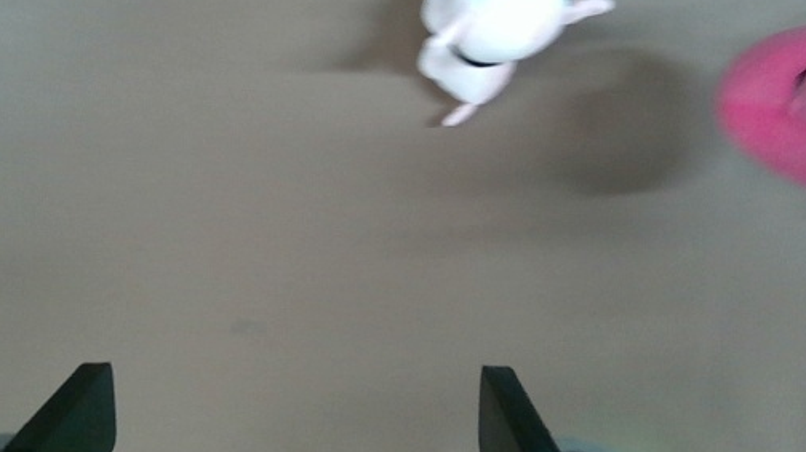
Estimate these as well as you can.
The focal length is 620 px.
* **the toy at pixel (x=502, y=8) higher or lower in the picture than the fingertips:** higher
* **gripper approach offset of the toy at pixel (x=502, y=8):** 34.9 centimetres
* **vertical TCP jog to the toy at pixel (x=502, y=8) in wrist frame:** up by 16.1 centimetres
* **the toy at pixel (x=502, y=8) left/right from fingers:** right by 14.4 centimetres
